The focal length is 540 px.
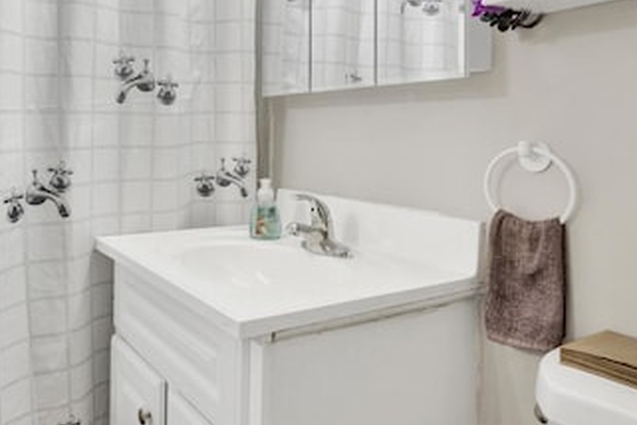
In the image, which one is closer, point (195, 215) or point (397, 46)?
point (397, 46)

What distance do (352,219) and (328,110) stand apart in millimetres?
311

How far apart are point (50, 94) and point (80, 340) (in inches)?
23.8

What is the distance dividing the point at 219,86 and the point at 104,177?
407mm

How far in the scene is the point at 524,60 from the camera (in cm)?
100

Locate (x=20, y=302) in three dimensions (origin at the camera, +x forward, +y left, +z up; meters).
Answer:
(1.19, 0.68, -0.21)

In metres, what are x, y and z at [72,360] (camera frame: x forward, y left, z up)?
(1.30, 0.60, -0.35)

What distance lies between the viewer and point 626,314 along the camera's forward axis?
93 centimetres

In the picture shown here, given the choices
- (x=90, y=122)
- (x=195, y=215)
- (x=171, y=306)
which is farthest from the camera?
(x=195, y=215)

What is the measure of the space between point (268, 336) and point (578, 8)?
0.71 metres

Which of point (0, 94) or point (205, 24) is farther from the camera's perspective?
point (205, 24)

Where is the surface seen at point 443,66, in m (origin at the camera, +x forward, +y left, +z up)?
(1.08, -0.24, 0.29)

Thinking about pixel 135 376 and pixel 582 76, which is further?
pixel 135 376

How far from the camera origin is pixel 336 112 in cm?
140

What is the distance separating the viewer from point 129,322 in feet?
3.97

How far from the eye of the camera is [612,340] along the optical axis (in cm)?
89

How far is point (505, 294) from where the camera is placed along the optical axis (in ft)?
3.39

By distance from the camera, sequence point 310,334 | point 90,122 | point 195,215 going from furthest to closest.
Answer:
point 195,215, point 90,122, point 310,334

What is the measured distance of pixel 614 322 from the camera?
943 mm

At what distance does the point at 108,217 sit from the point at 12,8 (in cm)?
55

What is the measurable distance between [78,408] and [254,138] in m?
0.82

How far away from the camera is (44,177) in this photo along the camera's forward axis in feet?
3.97

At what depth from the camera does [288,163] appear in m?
1.58
